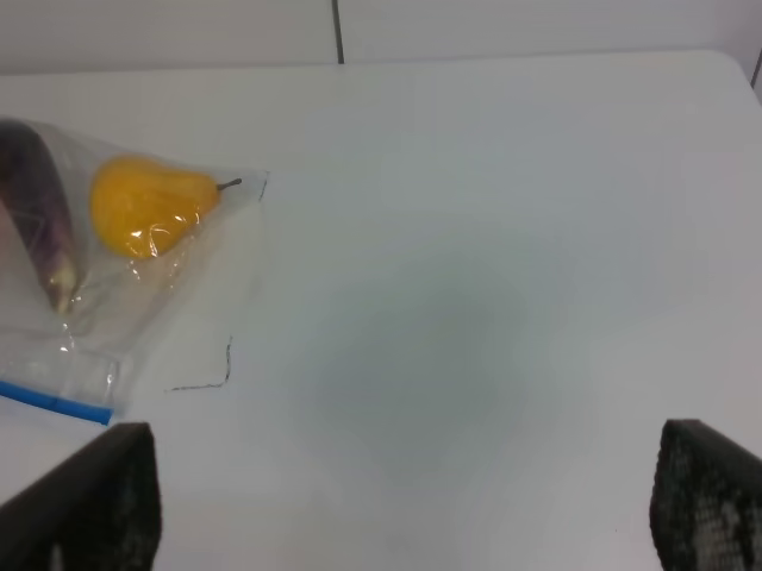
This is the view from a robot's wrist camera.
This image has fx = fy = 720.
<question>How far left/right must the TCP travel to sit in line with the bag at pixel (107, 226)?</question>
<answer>Best guess: 179 millimeters to the left.</answer>
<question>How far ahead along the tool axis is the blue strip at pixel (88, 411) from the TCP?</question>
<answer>Around 261 millimeters forward.</answer>
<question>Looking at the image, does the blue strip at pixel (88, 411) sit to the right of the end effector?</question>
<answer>no</answer>
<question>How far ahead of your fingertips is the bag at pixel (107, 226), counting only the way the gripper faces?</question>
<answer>383 millimeters or so.</answer>
